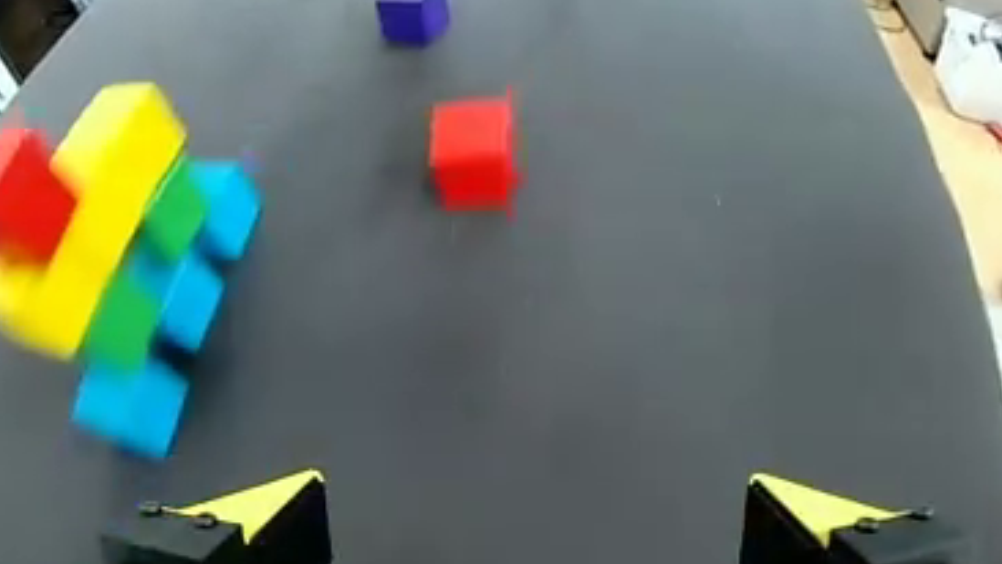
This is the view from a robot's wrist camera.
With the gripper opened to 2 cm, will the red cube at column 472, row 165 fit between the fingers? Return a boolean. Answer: False
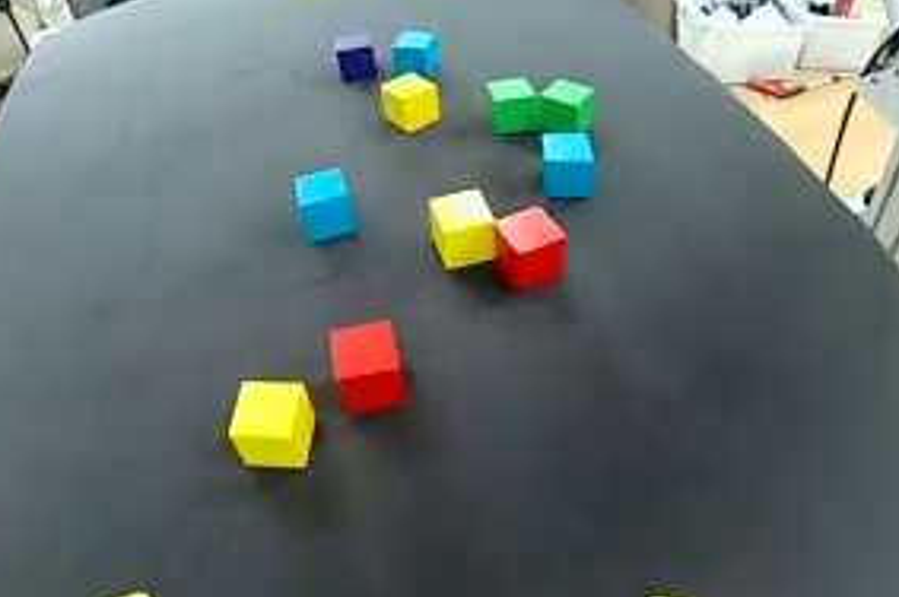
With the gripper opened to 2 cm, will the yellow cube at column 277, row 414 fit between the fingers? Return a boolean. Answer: False
